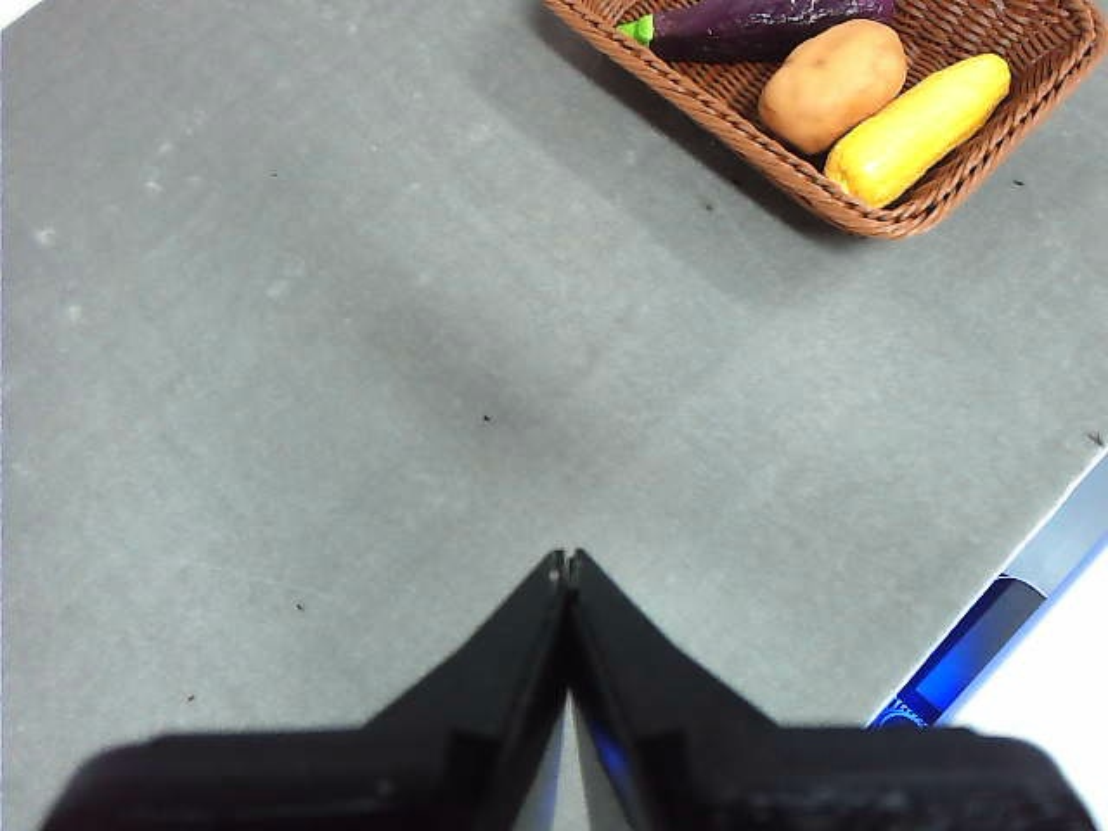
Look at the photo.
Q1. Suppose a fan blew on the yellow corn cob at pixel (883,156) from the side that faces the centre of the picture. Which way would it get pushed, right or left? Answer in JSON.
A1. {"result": "right"}

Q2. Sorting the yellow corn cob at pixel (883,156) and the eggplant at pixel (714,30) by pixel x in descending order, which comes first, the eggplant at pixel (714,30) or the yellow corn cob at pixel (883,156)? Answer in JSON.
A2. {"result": "the yellow corn cob"}

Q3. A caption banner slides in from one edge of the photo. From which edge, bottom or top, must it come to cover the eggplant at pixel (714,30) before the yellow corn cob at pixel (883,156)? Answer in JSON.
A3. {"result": "top"}

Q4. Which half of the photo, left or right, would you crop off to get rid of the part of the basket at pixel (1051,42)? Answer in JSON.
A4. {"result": "right"}

